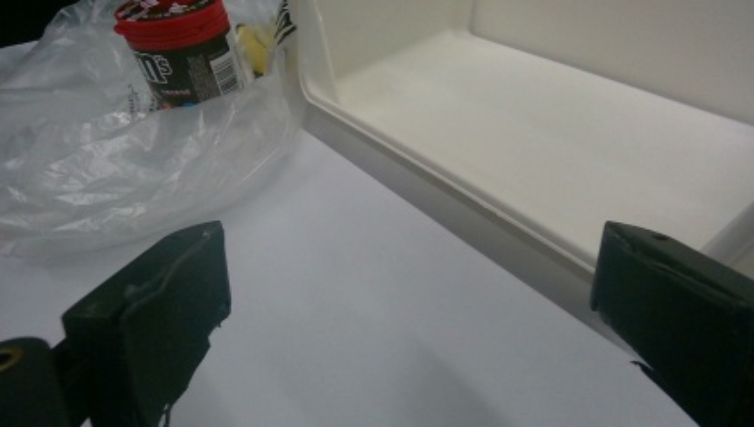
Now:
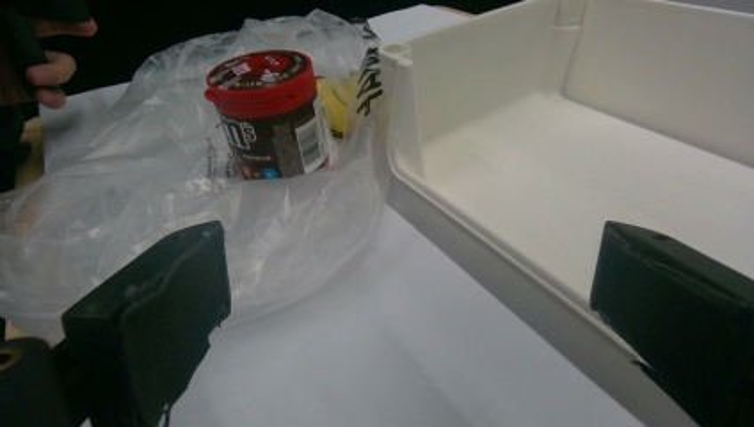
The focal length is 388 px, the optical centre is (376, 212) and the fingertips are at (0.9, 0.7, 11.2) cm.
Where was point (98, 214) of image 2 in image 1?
[14, 149]
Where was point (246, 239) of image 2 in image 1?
[164, 156]
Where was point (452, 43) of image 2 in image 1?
out of view
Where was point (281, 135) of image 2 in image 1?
[196, 68]
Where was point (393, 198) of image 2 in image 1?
[310, 123]
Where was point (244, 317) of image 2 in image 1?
[166, 223]
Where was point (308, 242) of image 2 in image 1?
[223, 153]
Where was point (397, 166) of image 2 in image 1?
[310, 92]
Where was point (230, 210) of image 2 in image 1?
[148, 134]
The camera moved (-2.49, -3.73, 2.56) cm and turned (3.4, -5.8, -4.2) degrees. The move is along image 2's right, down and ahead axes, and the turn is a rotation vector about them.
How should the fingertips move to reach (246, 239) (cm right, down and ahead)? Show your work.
Same point in image 1: (164, 156)
Lens distortion: small
Corrected for the turn = (164, 156) rotated by (-3.4, 5.8, 4.2) degrees = (217, 168)
Shift in y = 168 - 239 = -71 px
Pixels from centre = 168 - 212 = -44 px
Depth = (focal length * move down - pixels from centre * move ahead) / shift = (388 * (-3.73) - (-44) * 2.56) / (-71) = (-1447.24 - (-112.64)) / (-71) = -1334.6 / (-71) = 18.8 cm
Right of the camera = (x - centre x) * depth / focal length = (246 - 376) * 18.8 / 388 = -6.3 cm
Down from the camera = (y - centre y) * depth / focal length = (239 - 212) * 18.8 / 388 = 1.3 cm
Offset = (right, down, depth) - fingertips = (-6.3, 1.3, 18.8) - (0.9, 0.7, 11.2) = (-7.2, 0.6, 7.6) cm
Is that point where the fingertips would close? no
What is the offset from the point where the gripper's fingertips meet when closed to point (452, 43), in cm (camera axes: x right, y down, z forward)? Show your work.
Same point in image 1: out of view, so can't triangulate
Estimated depth ~ 25.7 cm
Right of the camera = (x - centre x) * depth / focal length = (452 - 376) * 25.7 / 388 = 5.0 cm
Down from the camera = (y - centre y) * depth / focal length = (43 - 212) * 25.7 / 388 = -11.2 cm
Offset = (right, down, depth) - fingertips = (5.0, -11.2, 25.7) - (0.9, 0.7, 11.2) = (4.1, -11.9, 14.5) cm
Is that point where the fingertips would close? no
